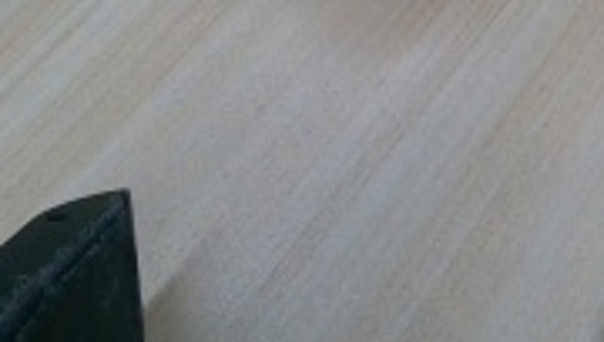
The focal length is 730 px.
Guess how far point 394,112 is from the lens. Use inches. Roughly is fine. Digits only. 5
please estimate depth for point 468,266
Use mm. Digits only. 108
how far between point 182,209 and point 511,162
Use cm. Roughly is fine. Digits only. 5
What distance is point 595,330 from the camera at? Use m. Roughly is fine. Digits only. 0.10
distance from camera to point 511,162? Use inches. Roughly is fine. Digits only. 5
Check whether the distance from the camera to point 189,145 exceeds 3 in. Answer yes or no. Yes.
